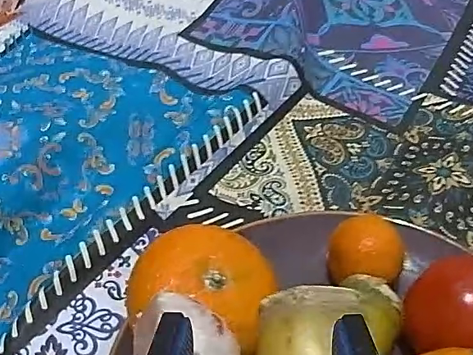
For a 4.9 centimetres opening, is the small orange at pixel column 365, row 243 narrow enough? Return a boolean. true
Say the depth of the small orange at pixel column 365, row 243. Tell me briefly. Depth: 21.5 centimetres.
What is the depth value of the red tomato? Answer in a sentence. It's 18.2 centimetres away.
